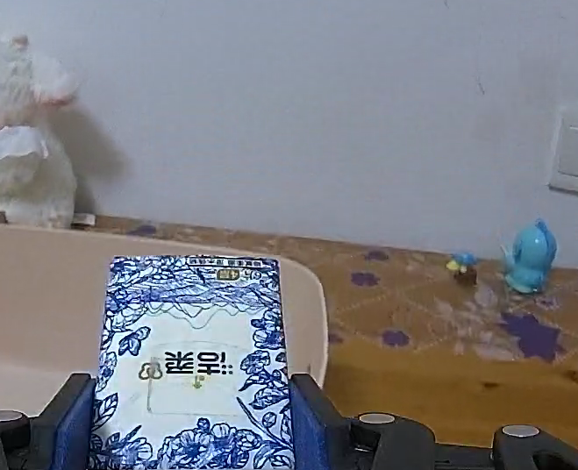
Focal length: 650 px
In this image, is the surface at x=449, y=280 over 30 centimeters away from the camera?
yes

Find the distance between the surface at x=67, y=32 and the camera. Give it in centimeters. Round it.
The surface at x=67, y=32 sits about 66 centimeters away.

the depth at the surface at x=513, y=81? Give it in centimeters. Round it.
The depth is 64 centimeters.

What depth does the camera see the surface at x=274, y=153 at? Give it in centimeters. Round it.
Depth: 69 centimeters.

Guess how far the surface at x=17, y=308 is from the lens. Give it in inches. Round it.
Estimated at 17 inches.

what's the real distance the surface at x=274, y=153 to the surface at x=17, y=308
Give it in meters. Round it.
About 0.34 meters.

